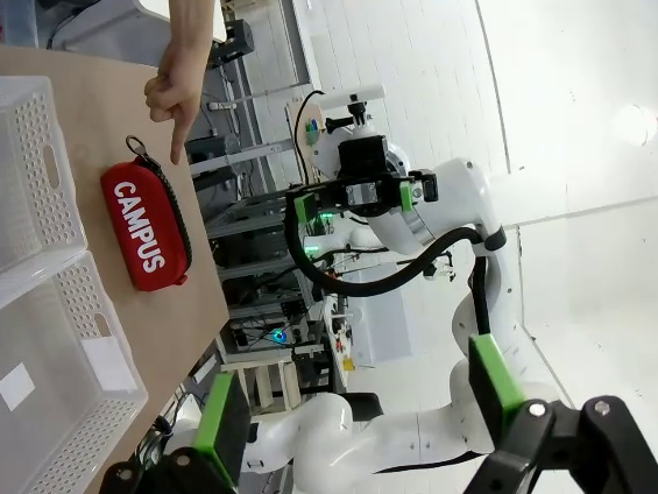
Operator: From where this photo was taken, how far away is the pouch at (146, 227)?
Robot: About 62.7cm.
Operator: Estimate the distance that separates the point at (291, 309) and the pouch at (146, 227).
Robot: About 216.7cm.
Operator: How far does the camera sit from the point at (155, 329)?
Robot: About 68.2cm.
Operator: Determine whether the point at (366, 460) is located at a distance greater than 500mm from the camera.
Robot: Yes.
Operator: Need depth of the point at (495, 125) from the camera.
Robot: About 387.4cm.
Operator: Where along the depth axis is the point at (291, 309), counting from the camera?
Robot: About 274.9cm.
